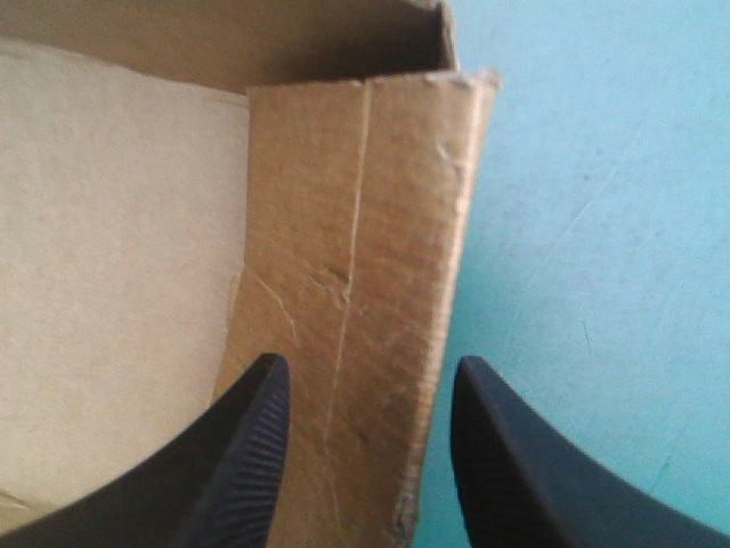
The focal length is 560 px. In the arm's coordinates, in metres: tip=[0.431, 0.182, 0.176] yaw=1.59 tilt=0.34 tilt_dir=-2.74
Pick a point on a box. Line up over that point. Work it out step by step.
Box: at (236, 179)
Spot straight below the gripper: (369, 395)
Gap right in the image ≈ -0.060 m
Gap up in the image ≈ 0.051 m
Image right, in the arm's axes = (cos(yaw), sin(yaw)) = (cos(1.59), sin(1.59)) = (-0.019, 1.000)
Image up, in the arm's axes = (-sin(yaw), cos(yaw)) = (-1.000, -0.019)
Move = gap right * image right + gap up * image up = -0.060 * (-0.019, 1.000) + 0.051 * (-1.000, -0.019) = (-0.050, -0.061) m
Goal = tip + move = (0.431, 0.182) + (-0.050, -0.061) = (0.381, 0.121) m
Distance to move = sqrt((-0.050)^2 + (-0.061)^2) = 0.079 m
Lined up before the move (within 0.02 m)? 0.079 >= 0.02, so no
